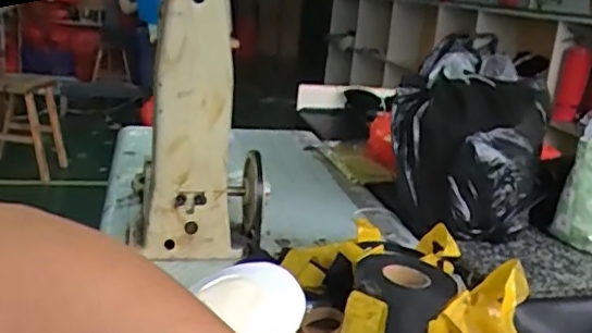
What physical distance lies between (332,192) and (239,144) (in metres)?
0.246

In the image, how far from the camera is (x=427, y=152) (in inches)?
39.36

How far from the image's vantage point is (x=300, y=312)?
2.308 ft

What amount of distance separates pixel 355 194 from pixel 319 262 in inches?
15.04

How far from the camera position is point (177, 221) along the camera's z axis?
876mm

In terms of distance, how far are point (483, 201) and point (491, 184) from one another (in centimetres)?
3.1

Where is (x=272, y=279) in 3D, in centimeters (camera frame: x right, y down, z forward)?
(-2.6, 12.6, 70.2)

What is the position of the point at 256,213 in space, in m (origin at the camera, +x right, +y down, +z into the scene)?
(-0.057, 0.068, 0.900)

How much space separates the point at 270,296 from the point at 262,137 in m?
0.755

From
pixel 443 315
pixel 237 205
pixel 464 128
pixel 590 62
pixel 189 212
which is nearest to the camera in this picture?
pixel 443 315

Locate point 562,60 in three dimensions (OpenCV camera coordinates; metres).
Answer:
(1.066, -0.425, 2.521)

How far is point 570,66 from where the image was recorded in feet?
8.206

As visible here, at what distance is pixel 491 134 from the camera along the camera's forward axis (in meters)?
0.919

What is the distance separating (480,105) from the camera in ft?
3.163

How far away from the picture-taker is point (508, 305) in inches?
29.15

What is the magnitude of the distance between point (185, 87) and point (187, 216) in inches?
7.50

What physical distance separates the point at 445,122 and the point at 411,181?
11.5 centimetres

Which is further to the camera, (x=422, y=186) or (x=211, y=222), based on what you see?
(x=422, y=186)

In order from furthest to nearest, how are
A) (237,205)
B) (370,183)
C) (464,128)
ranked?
1. (370,183)
2. (237,205)
3. (464,128)

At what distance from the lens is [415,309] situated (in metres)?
0.674

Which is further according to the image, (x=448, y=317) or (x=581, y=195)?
(x=581, y=195)

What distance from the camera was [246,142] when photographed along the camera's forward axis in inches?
54.97

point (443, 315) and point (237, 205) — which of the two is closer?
point (443, 315)
